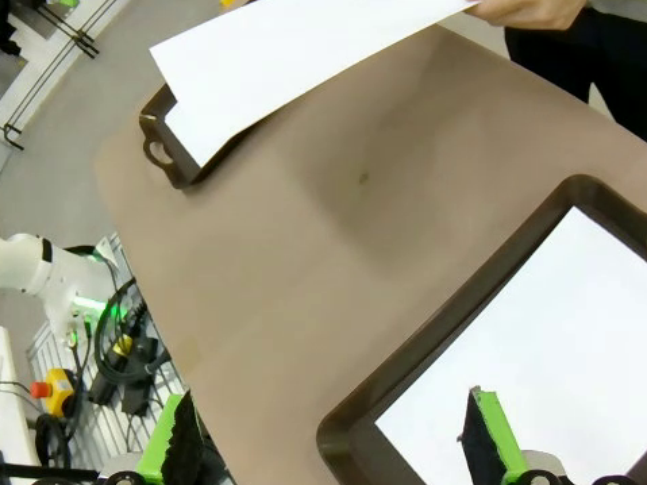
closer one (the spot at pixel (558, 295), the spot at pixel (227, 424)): spot at pixel (558, 295)
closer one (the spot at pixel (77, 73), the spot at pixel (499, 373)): spot at pixel (499, 373)
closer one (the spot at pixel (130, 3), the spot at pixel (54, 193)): spot at pixel (54, 193)
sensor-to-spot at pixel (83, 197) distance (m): 2.76
